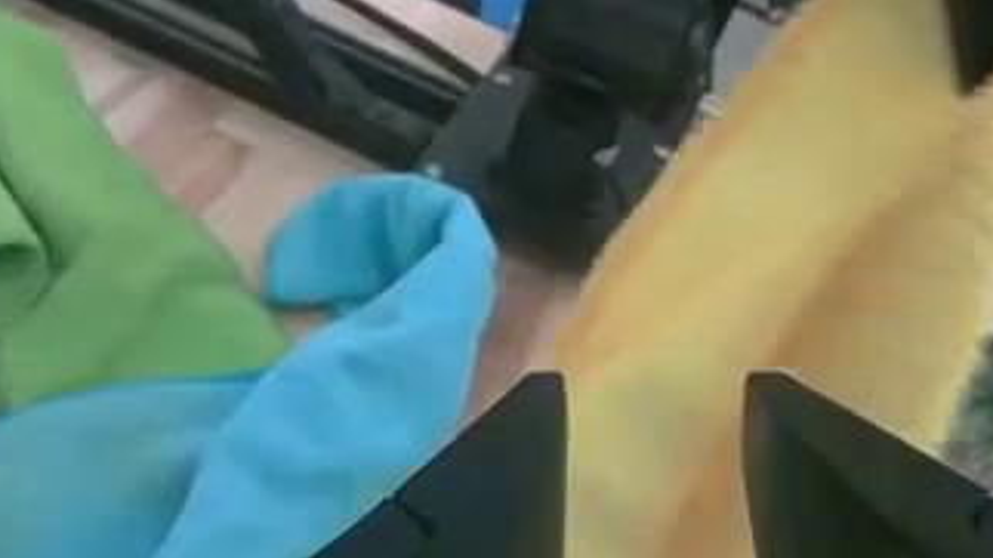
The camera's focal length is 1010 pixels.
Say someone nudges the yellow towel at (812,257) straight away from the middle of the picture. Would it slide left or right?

right

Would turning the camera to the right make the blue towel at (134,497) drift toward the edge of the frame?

yes

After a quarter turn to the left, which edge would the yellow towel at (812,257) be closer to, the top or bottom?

top

